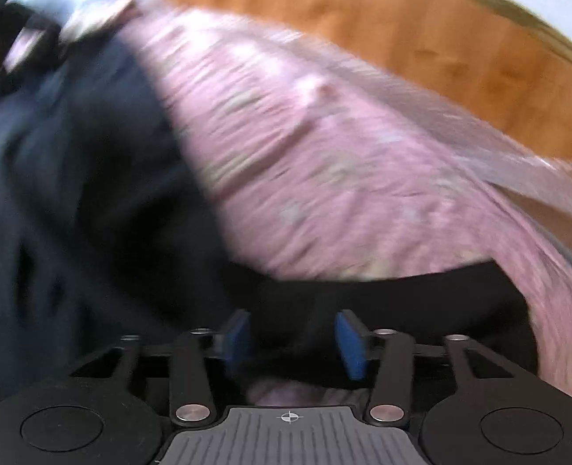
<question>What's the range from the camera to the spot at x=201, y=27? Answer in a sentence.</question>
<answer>Seen from the camera, the spot at x=201, y=27 lies at a depth of 20.7 in.</answer>
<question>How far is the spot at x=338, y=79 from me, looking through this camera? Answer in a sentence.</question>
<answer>From the look of it, the spot at x=338, y=79 is 16.9 in from the camera.</answer>
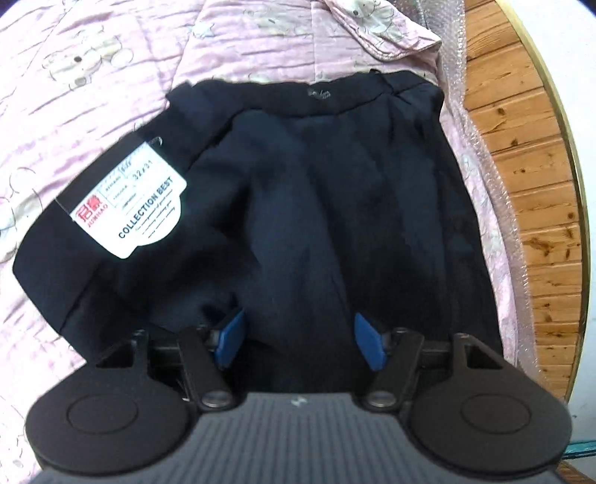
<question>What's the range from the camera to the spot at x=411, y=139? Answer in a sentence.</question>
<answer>Seen from the camera, the spot at x=411, y=139 lies at a depth of 10.5 in.</answer>
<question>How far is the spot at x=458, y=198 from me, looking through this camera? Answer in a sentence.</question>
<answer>From the look of it, the spot at x=458, y=198 is 12.8 in from the camera.</answer>
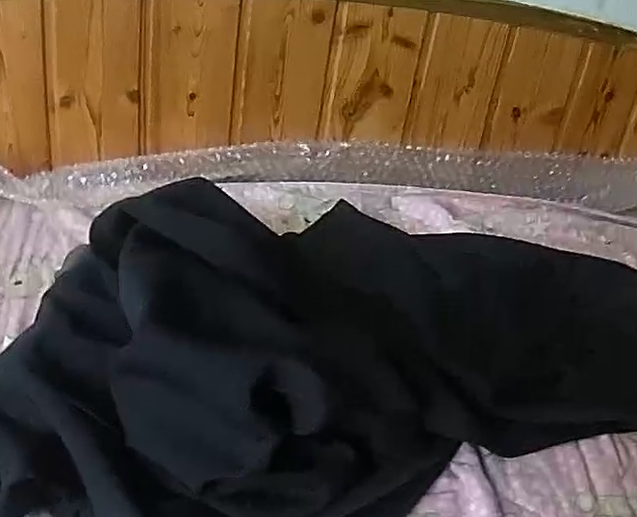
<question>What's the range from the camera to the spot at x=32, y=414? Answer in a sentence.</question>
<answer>Seen from the camera, the spot at x=32, y=414 lies at a depth of 14.5 in.</answer>
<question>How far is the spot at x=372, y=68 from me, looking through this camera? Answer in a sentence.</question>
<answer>From the look of it, the spot at x=372, y=68 is 27.1 in from the camera.</answer>
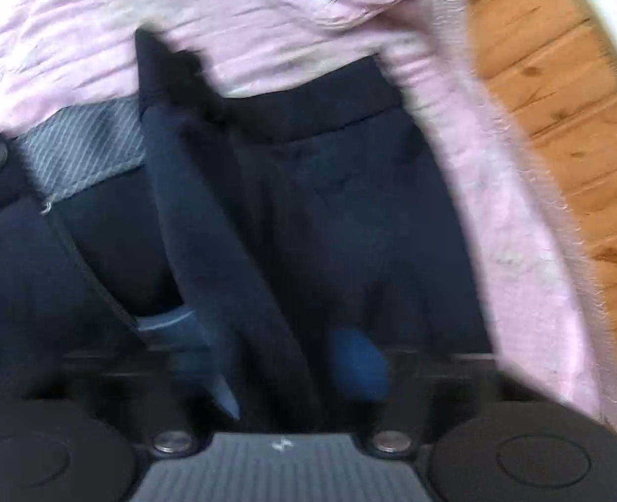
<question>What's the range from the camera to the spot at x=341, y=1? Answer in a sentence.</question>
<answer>Seen from the camera, the spot at x=341, y=1 lies at a depth of 11.7 in.</answer>
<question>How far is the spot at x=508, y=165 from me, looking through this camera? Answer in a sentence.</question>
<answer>From the look of it, the spot at x=508, y=165 is 16.5 in from the camera.</answer>
